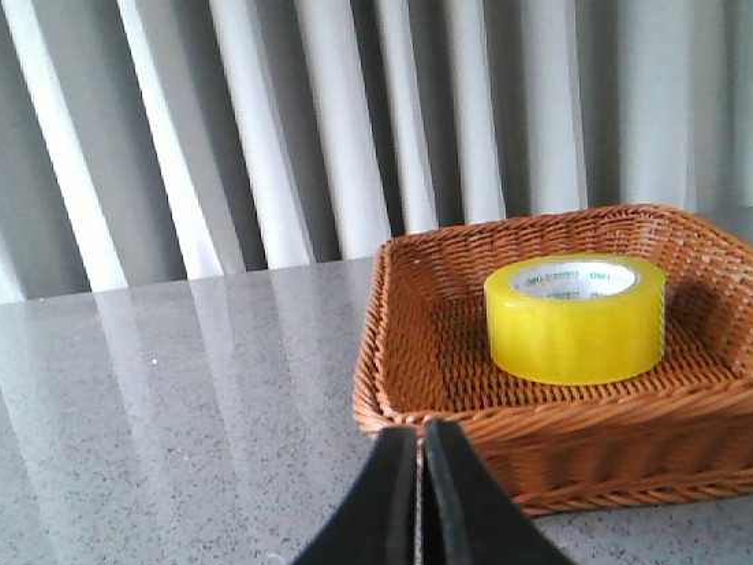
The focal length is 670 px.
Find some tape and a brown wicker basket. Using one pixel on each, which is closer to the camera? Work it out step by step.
Tape: at (573, 320), depth ≈ 38.2 cm
Brown wicker basket: at (749, 404), depth ≈ 26.2 cm
Comparison: 26.2 < 38.2
Closer: brown wicker basket
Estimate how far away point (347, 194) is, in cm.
77.0
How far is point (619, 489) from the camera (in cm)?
30.3
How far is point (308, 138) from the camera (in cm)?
77.3
